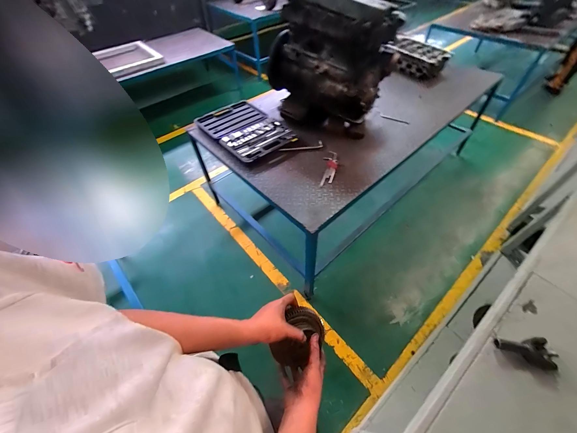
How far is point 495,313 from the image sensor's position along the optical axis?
29.09 inches

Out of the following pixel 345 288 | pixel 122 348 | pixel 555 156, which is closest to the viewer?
pixel 122 348

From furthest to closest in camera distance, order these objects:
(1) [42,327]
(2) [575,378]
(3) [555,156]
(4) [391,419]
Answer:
(3) [555,156], (4) [391,419], (2) [575,378], (1) [42,327]

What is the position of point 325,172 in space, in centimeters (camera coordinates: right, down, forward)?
(17.3, -20.6, 117.7)

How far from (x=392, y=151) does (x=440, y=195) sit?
1031 millimetres

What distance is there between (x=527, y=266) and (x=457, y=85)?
141.4cm

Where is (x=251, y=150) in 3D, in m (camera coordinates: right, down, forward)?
(-0.185, -0.331, 1.256)

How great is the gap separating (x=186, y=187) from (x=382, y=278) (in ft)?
5.25

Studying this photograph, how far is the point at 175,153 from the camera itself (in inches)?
94.73

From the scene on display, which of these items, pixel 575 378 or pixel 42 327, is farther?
pixel 575 378

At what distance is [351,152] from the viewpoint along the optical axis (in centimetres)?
127.1

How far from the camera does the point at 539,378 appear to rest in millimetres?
617

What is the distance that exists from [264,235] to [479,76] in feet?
5.82

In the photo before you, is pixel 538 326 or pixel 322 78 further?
pixel 322 78

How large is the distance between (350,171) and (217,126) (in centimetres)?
80.8

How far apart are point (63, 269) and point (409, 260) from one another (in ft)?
5.37

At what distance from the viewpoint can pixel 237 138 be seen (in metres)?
1.32

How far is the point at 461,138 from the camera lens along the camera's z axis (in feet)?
6.16

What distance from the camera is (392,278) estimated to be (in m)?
1.48

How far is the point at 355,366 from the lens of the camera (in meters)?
1.24

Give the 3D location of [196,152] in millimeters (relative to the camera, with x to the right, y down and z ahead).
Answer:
(-857, -597, 2311)

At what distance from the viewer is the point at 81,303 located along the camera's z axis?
276mm

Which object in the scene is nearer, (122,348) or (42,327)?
(42,327)
